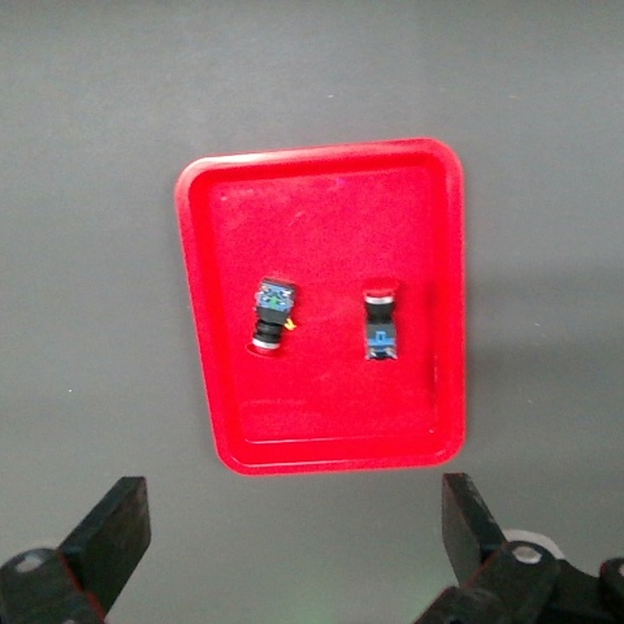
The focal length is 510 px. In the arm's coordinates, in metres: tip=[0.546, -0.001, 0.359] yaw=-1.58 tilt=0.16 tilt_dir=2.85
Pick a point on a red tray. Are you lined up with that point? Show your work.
Red tray: at (332, 220)
Spot straight below the gripper: (334, 291)
Offset right in the picture ≈ -0.001 m
Offset up in the picture ≈ 0.073 m
Picture right, in the arm's axes = (cos(yaw), sin(yaw)) = (cos(-1.58), sin(-1.58)) = (-0.009, -1.000)
Picture up, in the arm's axes = (-sin(yaw), cos(yaw)) = (1.000, -0.009)
Move = offset right * picture right + offset up * picture up = -0.001 * (-0.009, -1.000) + 0.073 * (1.000, -0.009) = (0.073, 0.000) m
Target = tip + move = (0.546, -0.001) + (0.073, 0.000) = (0.619, -0.001) m
Length of the move = sqrt(0.073^2 + 0.000^2) = 0.073 m
Lined up (within 0.02 m)? 0.073 >= 0.02, so no
